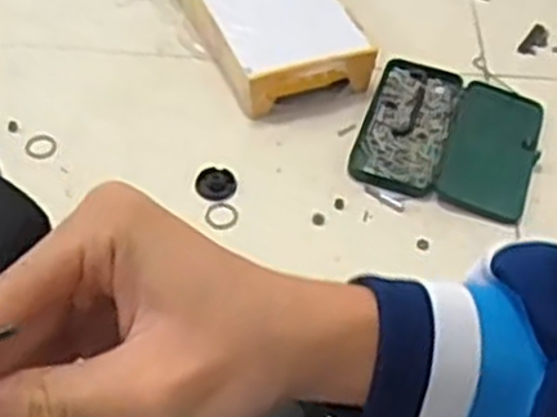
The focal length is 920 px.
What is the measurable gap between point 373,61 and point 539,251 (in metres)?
0.995

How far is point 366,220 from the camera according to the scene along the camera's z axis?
122.5 centimetres

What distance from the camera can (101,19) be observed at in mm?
1445

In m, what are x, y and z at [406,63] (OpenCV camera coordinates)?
(0.194, -0.220, 1.397)

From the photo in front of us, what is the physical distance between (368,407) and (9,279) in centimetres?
12.9

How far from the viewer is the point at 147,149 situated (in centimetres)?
127.2

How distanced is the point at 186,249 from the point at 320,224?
3.051 ft

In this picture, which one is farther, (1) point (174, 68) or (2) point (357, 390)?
(1) point (174, 68)

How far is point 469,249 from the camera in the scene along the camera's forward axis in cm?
119.9

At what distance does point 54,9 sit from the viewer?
1454 millimetres

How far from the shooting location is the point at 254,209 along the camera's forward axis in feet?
4.013

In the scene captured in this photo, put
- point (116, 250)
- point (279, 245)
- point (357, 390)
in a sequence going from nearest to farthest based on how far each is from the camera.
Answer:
point (116, 250), point (357, 390), point (279, 245)

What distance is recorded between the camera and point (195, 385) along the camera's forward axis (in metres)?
0.273

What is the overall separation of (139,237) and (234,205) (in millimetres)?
944

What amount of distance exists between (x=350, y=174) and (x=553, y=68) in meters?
0.420

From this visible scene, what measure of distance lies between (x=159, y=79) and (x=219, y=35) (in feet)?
0.365

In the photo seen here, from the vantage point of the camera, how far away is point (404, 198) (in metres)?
1.245

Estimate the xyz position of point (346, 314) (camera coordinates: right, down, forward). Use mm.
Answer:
(22, 35, 304)

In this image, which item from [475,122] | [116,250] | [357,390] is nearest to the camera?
[116,250]

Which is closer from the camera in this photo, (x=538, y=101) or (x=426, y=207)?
(x=426, y=207)

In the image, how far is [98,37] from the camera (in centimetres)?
142.4

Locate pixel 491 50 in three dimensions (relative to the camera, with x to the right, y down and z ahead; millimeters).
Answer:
(338, -251, 1472)

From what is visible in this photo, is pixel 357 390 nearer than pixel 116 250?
No
